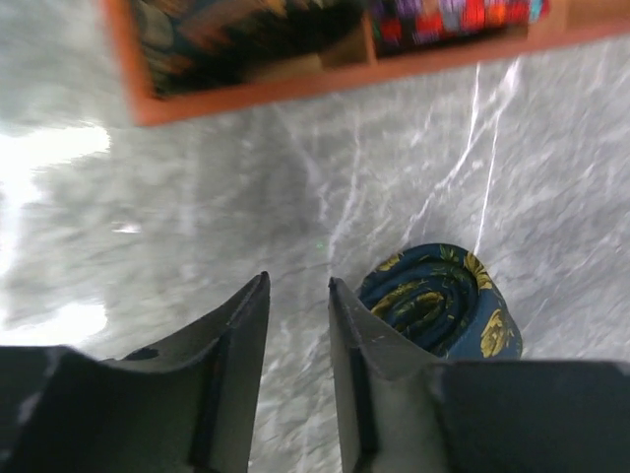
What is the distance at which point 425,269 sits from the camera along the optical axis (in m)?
0.210

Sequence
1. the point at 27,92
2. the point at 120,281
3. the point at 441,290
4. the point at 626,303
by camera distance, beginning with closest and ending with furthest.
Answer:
the point at 27,92 → the point at 120,281 → the point at 441,290 → the point at 626,303

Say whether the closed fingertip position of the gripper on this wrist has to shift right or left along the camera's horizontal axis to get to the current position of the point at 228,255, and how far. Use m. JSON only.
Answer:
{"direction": "left", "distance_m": 0.037}

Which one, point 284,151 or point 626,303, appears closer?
point 284,151

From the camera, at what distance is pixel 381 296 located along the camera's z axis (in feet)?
0.707

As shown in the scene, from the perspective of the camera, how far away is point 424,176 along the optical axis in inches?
8.94

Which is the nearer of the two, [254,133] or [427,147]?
[254,133]

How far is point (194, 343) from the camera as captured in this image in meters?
0.082

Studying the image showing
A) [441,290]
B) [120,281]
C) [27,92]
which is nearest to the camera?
[27,92]

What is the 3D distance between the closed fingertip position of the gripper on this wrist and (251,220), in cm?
5.9

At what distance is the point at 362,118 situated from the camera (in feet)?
0.669

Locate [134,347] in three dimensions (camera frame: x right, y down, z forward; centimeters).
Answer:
(-8.8, 5.3, 18.8)

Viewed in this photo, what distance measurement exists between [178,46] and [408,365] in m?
0.094

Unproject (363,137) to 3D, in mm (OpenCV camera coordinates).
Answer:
(27, -54, 207)

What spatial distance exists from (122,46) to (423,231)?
18.2 cm

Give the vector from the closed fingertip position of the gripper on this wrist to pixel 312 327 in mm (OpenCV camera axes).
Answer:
(5, 34, 74)

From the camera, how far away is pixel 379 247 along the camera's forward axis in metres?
0.227

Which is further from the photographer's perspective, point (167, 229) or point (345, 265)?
point (345, 265)

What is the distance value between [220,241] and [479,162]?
165mm

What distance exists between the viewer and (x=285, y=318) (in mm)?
215

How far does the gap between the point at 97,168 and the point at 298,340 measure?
135 mm

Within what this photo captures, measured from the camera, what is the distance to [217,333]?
8.9 centimetres

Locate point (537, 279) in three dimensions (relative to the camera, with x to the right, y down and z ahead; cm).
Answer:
(16.8, 3.0, 28.7)

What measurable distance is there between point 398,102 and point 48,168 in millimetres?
170

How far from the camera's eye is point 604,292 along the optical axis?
32.3 centimetres

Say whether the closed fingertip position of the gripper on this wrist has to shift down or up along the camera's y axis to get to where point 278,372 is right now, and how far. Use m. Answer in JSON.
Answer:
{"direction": "down", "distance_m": 0.060}

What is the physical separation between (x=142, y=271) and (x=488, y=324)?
16.5 centimetres
